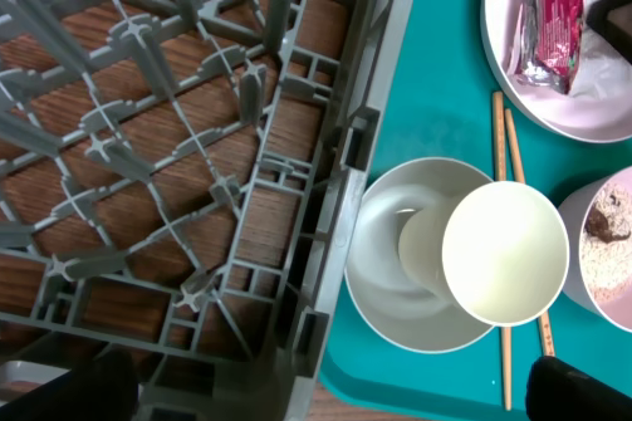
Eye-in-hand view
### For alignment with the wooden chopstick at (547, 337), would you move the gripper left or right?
Right

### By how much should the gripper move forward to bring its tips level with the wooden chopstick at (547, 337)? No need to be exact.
Approx. 18 cm

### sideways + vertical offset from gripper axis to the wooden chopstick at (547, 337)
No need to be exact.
17 cm right, then 14 cm down

